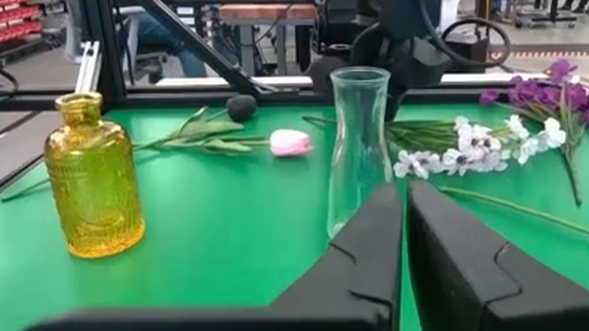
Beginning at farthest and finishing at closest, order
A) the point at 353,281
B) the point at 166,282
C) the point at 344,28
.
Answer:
the point at 344,28 > the point at 166,282 > the point at 353,281

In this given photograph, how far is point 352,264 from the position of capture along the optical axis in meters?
0.068

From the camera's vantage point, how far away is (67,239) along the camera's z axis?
0.442 m

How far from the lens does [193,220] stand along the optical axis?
1.553ft

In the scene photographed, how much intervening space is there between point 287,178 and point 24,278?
253mm

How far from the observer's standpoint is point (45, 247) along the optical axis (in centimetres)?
45.3

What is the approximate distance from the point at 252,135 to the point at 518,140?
1.125 ft

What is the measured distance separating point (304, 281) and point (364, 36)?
1.607 ft

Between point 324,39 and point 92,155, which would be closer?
point 92,155

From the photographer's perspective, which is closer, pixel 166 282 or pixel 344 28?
pixel 166 282

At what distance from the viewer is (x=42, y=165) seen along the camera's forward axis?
24.29 inches

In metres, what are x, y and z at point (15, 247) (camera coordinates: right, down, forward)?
(-0.243, 0.070, 0.456)

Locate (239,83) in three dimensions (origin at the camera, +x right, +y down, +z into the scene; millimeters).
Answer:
(-88, -135, 793)

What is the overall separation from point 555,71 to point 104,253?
24.64 inches

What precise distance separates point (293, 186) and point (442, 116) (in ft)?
0.994

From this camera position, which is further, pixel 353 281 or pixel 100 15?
pixel 100 15

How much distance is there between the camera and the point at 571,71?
2.162ft

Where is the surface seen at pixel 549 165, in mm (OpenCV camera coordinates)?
(292, 1, 523)

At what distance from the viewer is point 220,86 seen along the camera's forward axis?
2.750 feet

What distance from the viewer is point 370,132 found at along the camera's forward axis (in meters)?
0.370

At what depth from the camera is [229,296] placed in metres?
0.373

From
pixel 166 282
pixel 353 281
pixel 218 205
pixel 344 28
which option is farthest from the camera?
pixel 344 28

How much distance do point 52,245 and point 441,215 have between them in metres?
0.443
